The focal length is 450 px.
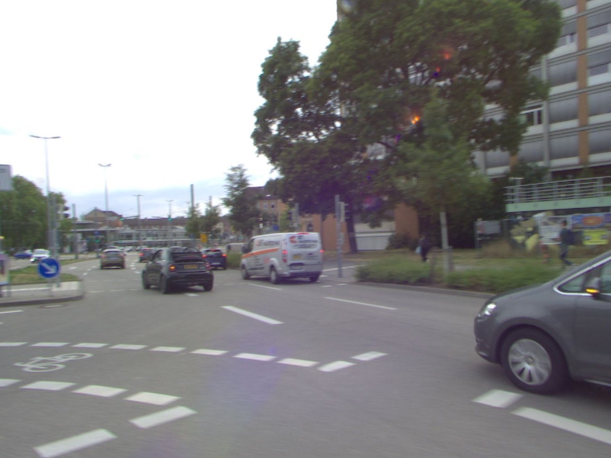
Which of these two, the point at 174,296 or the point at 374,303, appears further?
the point at 174,296

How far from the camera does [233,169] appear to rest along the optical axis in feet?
102

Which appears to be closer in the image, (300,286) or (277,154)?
(300,286)

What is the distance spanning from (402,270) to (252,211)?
58.1 feet

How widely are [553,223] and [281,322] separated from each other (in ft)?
54.1

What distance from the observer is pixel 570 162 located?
45.3 meters

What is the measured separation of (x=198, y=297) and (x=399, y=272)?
6.67m

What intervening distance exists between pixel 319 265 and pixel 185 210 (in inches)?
1929

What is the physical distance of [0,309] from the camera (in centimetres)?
1150

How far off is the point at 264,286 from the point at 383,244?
3078 cm

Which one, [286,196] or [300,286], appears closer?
[300,286]

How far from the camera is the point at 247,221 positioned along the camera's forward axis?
30.8 meters

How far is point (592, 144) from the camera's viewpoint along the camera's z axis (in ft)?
143

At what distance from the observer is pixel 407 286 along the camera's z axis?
14.3m

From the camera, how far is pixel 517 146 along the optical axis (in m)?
29.1

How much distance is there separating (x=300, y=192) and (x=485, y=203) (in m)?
13.4

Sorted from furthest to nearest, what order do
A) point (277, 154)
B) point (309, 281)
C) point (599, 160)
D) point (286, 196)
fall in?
1. point (599, 160)
2. point (286, 196)
3. point (277, 154)
4. point (309, 281)

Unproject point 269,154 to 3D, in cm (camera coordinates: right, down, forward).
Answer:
(-260, -517, 3280)

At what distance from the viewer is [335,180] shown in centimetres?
2877

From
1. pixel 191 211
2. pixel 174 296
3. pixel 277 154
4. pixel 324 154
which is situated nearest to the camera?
pixel 174 296

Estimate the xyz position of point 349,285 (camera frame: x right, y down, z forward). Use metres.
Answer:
(1.63, 2.01, 16.43)

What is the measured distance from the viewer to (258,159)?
3658 cm

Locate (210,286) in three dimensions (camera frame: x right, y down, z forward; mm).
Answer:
(-3234, 1868, 15272)
